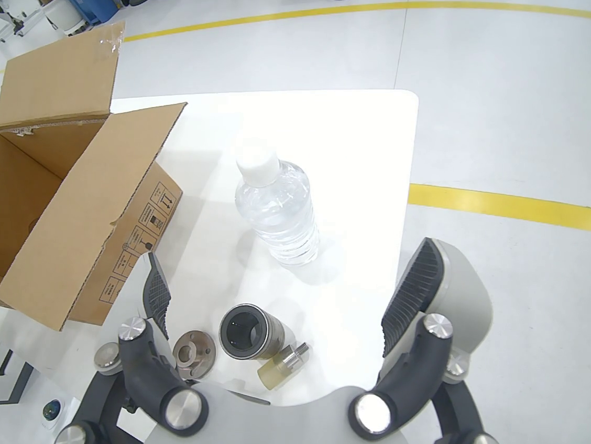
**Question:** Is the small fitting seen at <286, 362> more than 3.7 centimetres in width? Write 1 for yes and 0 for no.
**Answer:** 0

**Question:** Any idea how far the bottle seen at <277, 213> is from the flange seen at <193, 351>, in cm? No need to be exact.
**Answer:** 20 centimetres

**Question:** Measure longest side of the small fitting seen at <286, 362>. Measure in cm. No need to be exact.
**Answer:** 6 centimetres

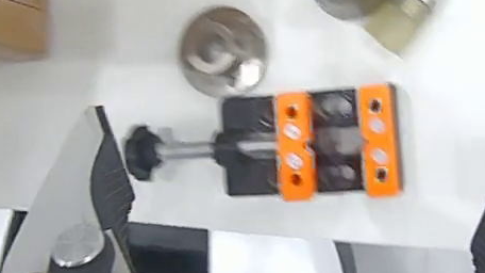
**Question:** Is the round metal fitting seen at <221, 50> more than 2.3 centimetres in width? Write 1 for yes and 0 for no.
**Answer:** 1

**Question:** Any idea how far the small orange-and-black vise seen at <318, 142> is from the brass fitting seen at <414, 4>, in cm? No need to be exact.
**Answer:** 9 centimetres

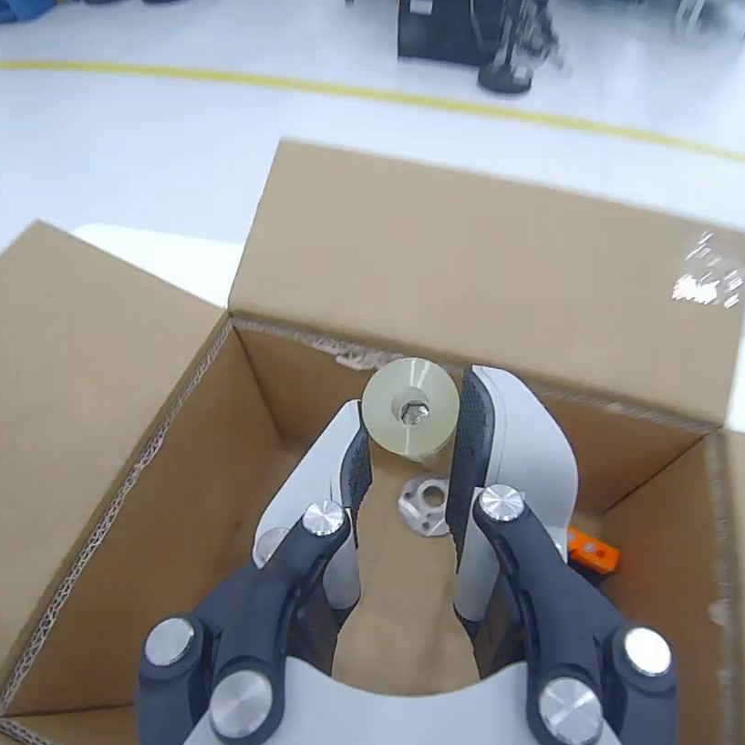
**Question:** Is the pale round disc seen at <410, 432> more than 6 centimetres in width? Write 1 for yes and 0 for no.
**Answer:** 0

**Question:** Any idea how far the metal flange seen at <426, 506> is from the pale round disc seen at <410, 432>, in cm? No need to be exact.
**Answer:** 26 centimetres

